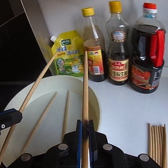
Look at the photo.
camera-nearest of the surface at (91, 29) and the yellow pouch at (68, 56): The surface at (91, 29).
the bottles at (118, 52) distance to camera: 0.308 metres.
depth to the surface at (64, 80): 0.348 metres.
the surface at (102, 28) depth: 0.335 metres.
